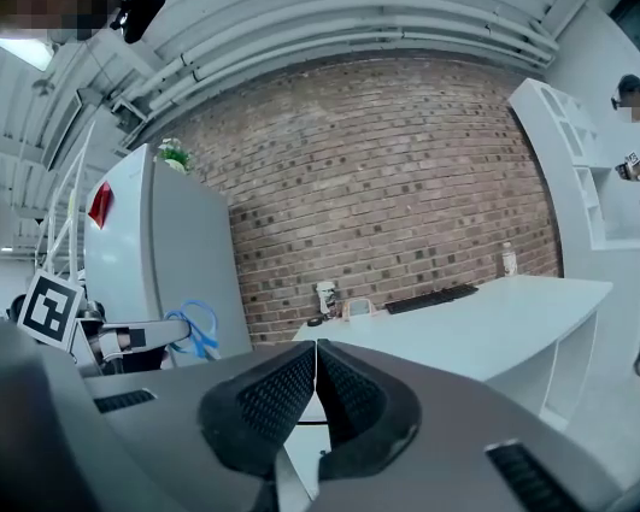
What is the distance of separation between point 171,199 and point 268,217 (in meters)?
0.502

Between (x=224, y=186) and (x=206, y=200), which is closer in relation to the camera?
(x=206, y=200)

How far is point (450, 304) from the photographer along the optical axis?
0.678 metres

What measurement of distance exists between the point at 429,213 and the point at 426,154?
13.61 inches

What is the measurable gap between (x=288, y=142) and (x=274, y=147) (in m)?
0.092

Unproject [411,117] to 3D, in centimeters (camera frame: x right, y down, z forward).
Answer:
(55.3, -82.6, 86.3)

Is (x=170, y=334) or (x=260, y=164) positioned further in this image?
(x=260, y=164)

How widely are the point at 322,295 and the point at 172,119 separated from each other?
6.319 feet

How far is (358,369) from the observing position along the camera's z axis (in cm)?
7.2

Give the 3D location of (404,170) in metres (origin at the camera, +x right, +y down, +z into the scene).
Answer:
(0.454, -0.457, 0.872)

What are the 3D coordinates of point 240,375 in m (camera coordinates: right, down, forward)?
(-0.032, 0.049, 0.063)

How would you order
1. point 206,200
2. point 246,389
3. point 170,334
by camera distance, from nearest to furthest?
point 246,389, point 170,334, point 206,200

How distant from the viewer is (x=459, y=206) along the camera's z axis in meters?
0.831

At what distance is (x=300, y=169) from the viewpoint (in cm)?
94.4

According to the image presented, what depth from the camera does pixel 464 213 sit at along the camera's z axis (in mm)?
828

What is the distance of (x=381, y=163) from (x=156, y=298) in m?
1.125

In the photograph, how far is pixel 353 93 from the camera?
2.977ft

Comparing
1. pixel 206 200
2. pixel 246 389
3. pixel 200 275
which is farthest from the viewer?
pixel 206 200

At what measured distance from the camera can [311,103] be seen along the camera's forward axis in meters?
0.941

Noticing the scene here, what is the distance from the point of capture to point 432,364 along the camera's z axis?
36.3cm

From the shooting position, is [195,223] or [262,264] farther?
[262,264]

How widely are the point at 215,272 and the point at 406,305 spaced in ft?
2.865

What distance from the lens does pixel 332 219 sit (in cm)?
91.9
